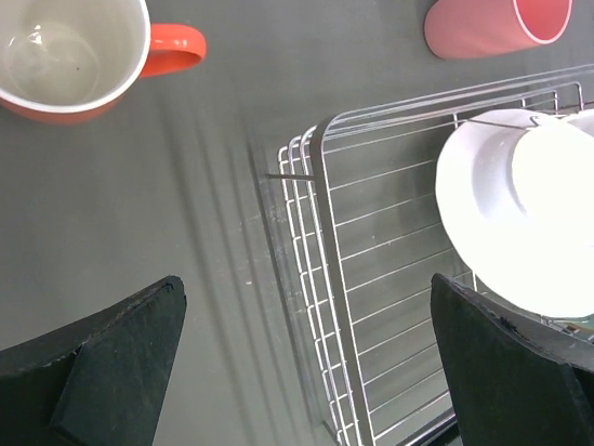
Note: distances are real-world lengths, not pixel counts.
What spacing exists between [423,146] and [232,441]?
32.5 centimetres

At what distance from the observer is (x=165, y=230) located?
1.020 ft

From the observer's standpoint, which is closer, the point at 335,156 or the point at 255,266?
the point at 255,266

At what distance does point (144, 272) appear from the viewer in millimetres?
306

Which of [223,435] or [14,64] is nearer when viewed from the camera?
[14,64]

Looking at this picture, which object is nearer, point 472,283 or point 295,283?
point 295,283

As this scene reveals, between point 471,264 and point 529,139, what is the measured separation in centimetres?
11.9

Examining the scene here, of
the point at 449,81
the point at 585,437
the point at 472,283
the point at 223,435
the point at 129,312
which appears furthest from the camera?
the point at 472,283

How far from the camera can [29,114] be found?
201mm

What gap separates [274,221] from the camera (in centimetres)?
35.2

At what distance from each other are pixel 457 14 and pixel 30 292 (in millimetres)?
399

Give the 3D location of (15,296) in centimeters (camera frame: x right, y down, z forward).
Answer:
(-18.1, 4.7, 27.0)

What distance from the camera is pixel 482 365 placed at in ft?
0.335

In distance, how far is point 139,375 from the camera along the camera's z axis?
0.360 feet

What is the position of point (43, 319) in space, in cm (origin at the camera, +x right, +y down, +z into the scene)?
(-16.7, 6.4, 27.8)

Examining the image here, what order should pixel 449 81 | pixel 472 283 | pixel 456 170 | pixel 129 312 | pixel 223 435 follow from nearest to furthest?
pixel 129 312 < pixel 223 435 < pixel 456 170 < pixel 449 81 < pixel 472 283

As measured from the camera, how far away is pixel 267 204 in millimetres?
348

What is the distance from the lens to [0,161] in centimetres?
26.1

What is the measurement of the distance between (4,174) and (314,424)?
0.318 meters

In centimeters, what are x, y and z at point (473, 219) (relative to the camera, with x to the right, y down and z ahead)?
(15.0, -0.3, 35.6)

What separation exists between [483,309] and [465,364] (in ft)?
0.059

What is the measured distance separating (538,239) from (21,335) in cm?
38.5

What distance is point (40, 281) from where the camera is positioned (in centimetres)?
27.6
